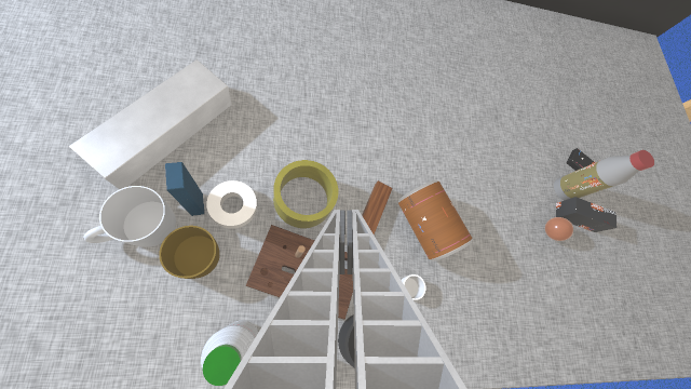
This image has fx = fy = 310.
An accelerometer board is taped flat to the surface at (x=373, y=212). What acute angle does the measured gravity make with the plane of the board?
approx. 89°

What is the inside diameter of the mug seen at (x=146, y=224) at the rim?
approx. 7 cm

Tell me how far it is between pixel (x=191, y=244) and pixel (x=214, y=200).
approx. 7 cm

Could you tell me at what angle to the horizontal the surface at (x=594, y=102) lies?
approx. 0°

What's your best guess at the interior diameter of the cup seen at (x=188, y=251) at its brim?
approx. 6 cm

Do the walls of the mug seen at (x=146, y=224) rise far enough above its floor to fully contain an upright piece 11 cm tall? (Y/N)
N

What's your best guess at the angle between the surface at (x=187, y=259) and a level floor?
approx. 0°

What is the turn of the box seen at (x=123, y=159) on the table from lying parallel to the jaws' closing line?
approx. 51°

